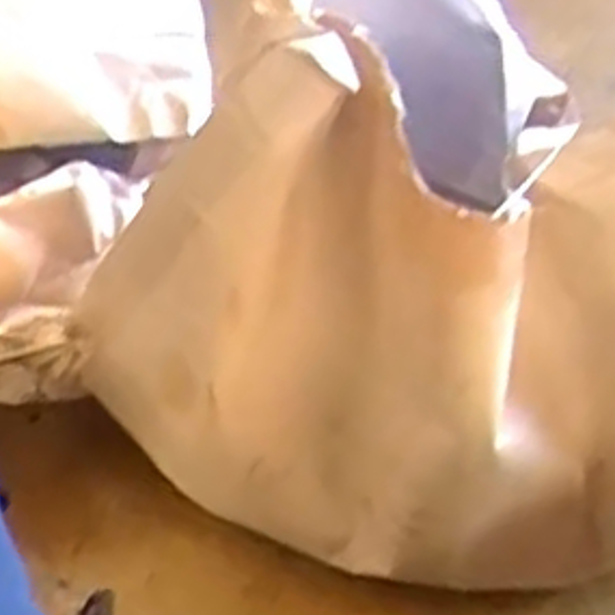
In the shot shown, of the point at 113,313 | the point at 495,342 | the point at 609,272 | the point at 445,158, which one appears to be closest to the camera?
the point at 495,342

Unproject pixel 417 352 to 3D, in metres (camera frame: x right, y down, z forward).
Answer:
(0.059, 0.024, 0.702)

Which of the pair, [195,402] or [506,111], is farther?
[506,111]

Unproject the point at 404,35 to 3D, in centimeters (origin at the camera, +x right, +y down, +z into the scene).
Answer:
(6.4, -17.9, 88.4)

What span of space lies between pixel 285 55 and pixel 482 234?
0.15 metres

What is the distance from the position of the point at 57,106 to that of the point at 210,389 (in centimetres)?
31.7

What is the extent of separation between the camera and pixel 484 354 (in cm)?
67.0

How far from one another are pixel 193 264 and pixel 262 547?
19.6 cm

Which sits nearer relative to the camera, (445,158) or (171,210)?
(171,210)

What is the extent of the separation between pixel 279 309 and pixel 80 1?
364mm

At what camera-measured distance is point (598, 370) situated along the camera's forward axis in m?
0.77

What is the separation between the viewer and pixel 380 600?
2.650ft

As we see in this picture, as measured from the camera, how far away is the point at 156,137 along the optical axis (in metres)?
0.92

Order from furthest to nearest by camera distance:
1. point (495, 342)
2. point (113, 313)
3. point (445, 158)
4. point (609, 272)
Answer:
point (445, 158) → point (113, 313) → point (609, 272) → point (495, 342)

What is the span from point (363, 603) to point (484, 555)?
0.10 m

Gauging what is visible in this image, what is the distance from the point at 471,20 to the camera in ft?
2.56

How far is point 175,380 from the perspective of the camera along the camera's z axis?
0.78m

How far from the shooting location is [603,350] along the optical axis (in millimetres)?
761

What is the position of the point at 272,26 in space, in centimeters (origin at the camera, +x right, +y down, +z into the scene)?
(-1.8, -14.8, 70.4)

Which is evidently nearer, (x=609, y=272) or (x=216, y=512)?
(x=609, y=272)

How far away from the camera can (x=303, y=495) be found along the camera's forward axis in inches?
29.66

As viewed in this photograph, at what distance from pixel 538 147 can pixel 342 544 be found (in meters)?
0.26

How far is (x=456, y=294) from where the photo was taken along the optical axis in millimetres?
655
